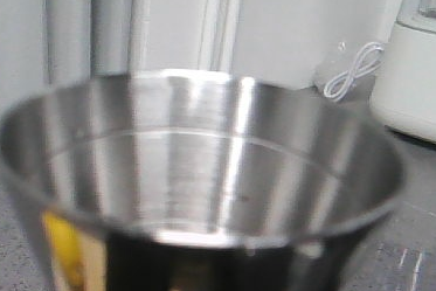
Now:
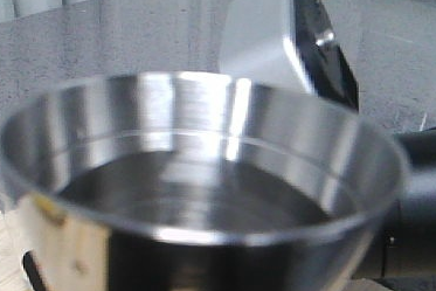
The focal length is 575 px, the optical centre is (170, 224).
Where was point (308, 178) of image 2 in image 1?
moved
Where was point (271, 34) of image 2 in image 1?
hidden
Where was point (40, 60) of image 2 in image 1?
hidden
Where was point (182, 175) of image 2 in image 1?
moved
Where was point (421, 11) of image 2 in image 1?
hidden
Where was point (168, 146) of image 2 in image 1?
moved
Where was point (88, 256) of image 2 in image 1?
moved
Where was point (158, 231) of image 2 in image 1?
moved
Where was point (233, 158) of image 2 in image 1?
moved
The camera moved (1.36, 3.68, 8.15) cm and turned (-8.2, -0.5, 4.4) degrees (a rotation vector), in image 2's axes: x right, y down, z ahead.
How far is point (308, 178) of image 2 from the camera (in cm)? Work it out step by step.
In image 1: it moved, so can't triangulate
Depth by eye: about 9.1 cm
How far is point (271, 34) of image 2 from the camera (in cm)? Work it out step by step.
In image 1: hidden, so can't triangulate
Depth by eye: about 17.3 cm
